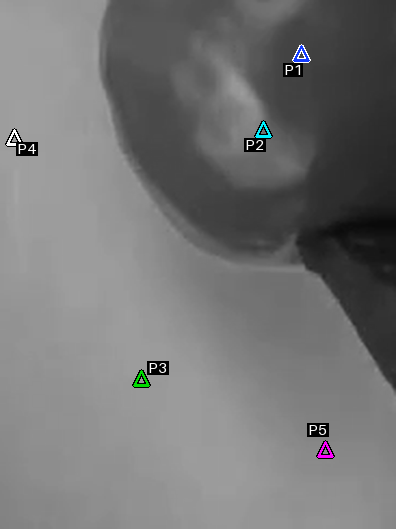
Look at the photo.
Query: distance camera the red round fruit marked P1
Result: 8.2 cm
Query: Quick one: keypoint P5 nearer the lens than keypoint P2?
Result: no
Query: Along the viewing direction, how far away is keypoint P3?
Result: 23.3 cm
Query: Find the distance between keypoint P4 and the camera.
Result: 23.3 cm
